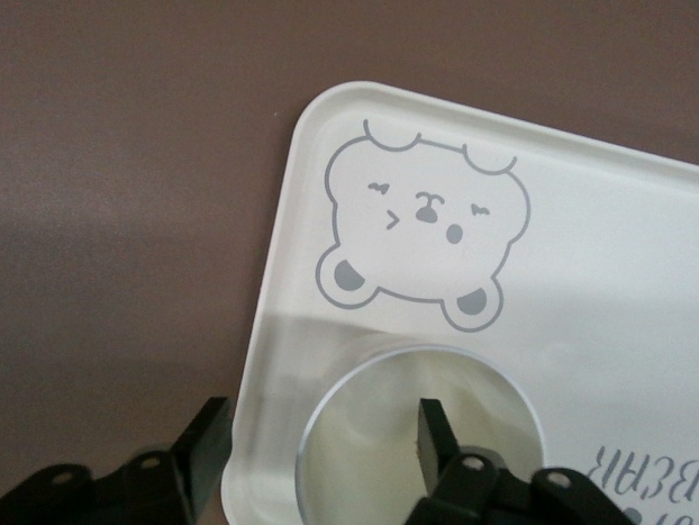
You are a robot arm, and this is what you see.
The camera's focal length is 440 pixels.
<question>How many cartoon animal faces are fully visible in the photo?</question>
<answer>There is one cartoon animal face fully visible.</answer>
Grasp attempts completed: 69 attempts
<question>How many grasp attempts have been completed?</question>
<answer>69 attempts</answer>
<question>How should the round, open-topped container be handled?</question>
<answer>Grip it gently and keep it level</answer>
<question>Camera distance of the surface at <128, 432>, in mm?</question>
<answer>201 mm.</answer>
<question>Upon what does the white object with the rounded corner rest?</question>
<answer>On the brown surface</answer>
